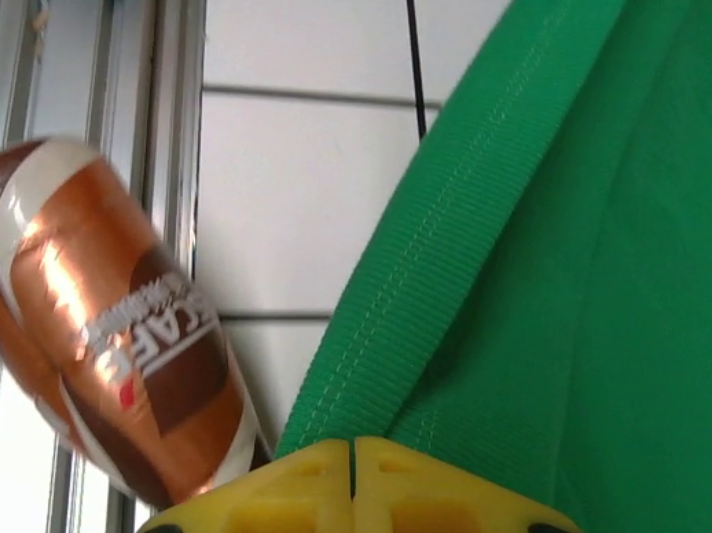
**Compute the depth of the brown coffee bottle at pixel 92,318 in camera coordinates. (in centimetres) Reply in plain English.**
It's about 14.2 cm away.

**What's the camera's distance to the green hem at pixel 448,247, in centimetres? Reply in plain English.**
Roughly 12.0 cm from the viewpoint.

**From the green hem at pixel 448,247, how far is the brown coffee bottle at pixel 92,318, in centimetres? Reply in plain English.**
About 9.5 cm.

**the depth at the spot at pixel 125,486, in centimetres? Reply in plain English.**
It's 15.3 cm away.

